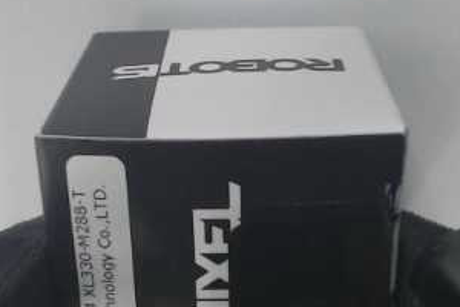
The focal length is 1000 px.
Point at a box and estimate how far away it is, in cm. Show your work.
Pixel: (220, 166)
Opposite edges: (51, 262), (390, 262)
Apparent size = 390 - 51 = 339 px
Real size ≈ 4.3 cm
Depth = focal length * real size / apparent size = 1000 * 4.3 / 339 = 12.7 cm
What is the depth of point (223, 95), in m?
0.13
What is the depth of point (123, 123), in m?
0.12
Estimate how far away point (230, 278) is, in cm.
12.5
